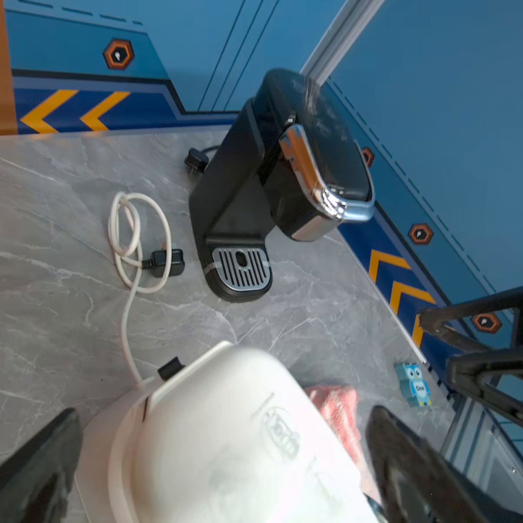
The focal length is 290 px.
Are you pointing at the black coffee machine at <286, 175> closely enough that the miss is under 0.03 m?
no
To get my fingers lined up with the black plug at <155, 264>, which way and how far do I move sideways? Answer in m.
0.095 m to the left
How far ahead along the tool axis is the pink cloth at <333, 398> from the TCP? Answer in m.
roughly 0.195 m
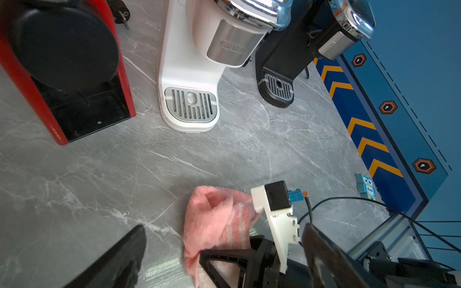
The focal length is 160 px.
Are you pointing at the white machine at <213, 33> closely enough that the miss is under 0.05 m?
no
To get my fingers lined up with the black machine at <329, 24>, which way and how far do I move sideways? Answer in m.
0.195 m to the right
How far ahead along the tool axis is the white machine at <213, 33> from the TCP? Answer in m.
roughly 0.130 m
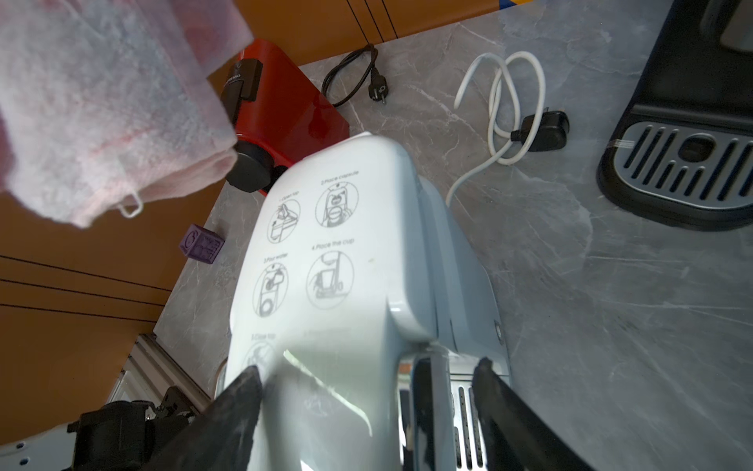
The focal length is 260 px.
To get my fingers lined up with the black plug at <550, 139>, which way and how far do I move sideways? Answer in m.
0.209 m to the right
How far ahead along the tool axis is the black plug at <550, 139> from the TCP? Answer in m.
roughly 0.257 m
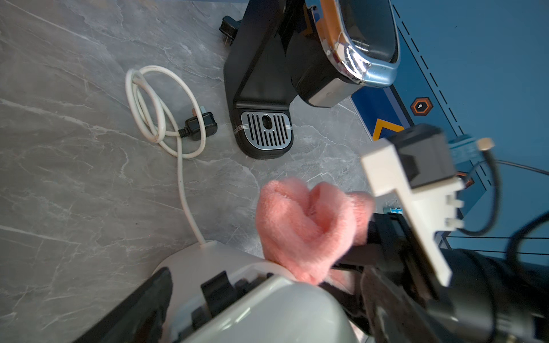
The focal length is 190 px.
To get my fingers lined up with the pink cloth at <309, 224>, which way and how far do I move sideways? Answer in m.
0.032 m to the right
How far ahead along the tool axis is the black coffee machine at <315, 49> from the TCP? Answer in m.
roughly 0.154 m
